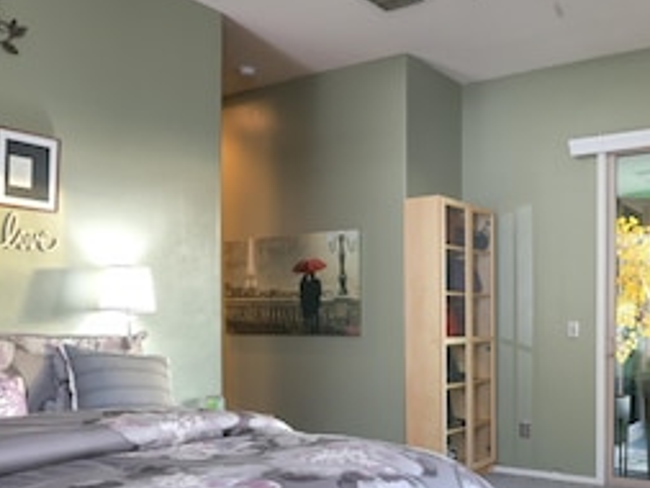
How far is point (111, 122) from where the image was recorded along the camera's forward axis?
3703mm

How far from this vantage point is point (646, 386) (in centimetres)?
429

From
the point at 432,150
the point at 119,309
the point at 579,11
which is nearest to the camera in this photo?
the point at 119,309

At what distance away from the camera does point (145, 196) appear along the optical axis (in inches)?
150

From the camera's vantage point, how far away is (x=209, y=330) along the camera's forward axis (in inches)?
159

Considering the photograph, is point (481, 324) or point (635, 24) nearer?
point (635, 24)

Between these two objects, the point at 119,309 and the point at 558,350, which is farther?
the point at 558,350

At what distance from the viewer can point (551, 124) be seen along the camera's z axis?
191 inches

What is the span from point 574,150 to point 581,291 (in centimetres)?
93

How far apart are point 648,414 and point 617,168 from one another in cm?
162

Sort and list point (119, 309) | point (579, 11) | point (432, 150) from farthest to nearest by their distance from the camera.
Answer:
point (432, 150) > point (579, 11) > point (119, 309)

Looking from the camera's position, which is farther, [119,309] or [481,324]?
[481,324]

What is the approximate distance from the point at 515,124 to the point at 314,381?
2308 mm

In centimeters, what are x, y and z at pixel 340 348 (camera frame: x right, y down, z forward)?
(13, 74, 496)

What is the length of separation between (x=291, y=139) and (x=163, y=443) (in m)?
3.52

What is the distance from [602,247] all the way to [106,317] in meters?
3.03

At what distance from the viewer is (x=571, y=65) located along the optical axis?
4.79m

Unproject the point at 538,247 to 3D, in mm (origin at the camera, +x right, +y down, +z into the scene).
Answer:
(1492, 36, 4808)

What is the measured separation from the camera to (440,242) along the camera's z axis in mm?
4529

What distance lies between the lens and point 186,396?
3.85m

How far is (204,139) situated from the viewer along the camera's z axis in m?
4.11

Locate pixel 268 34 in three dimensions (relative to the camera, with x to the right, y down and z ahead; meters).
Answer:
(-0.31, -1.24, 4.56)

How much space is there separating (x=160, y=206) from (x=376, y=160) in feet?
5.19
